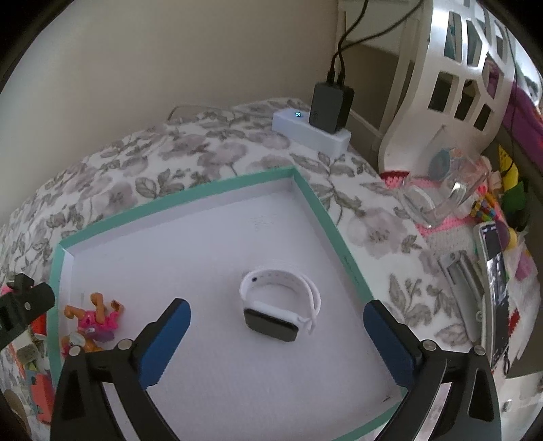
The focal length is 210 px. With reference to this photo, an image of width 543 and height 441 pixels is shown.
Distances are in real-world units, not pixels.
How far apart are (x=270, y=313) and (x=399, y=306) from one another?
0.12m

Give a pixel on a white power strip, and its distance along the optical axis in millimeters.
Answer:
(311, 131), 256 millimeters

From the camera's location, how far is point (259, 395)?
0.387 ft

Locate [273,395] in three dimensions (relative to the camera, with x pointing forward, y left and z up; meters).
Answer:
(0.118, 0.002, -0.111)

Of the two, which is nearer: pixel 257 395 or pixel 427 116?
pixel 257 395

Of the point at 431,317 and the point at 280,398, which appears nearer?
the point at 280,398

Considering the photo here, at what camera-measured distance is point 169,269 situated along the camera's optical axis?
0.17m

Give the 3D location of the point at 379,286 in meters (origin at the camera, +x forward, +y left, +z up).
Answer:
(0.166, -0.093, -0.042)

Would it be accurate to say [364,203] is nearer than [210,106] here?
Yes

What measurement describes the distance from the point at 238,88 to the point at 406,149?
1.147 feet

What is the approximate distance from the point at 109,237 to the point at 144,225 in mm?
48

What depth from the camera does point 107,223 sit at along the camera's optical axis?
16.3cm

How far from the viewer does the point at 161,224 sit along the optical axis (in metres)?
0.19

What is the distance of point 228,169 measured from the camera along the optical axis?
0.24 metres

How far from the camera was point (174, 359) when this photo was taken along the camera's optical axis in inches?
5.01

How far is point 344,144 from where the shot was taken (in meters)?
0.26

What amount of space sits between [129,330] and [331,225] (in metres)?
0.20

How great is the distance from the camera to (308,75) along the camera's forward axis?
1.216 ft
